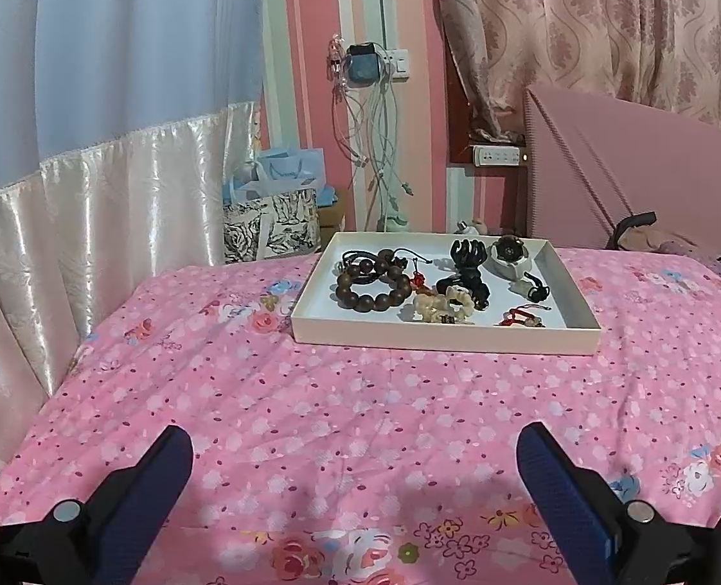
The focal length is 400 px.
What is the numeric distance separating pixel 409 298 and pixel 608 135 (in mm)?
1003

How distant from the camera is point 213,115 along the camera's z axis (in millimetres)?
601

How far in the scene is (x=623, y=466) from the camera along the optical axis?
0.24m

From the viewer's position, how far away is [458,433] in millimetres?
300

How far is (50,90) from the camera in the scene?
0.33 m

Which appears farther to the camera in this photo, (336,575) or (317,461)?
(317,461)

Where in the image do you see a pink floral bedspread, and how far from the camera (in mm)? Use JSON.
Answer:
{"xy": [353, 410], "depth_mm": 333}

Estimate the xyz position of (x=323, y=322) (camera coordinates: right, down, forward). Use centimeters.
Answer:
(-3.7, 3.0, 40.3)

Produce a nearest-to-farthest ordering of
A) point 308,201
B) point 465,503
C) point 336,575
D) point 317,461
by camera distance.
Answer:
point 336,575 < point 465,503 < point 317,461 < point 308,201

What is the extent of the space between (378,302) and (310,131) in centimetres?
83.9

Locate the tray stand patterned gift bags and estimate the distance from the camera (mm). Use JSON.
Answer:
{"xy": [272, 218], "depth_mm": 809}

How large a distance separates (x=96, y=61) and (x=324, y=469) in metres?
0.56

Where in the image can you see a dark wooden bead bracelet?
(373,291)

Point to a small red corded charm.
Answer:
(526, 318)

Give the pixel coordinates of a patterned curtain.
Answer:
[597,6]

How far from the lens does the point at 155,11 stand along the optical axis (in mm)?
452

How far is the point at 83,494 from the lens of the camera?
0.23m

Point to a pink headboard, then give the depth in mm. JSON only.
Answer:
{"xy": [674, 179], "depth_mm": 1010}

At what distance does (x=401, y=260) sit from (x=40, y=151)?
0.51 metres

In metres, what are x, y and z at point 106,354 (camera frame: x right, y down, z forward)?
(-0.301, 0.070, 0.400)

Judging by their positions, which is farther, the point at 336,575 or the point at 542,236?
the point at 542,236

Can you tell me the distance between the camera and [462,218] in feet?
4.08

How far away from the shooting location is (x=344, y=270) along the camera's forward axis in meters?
0.54
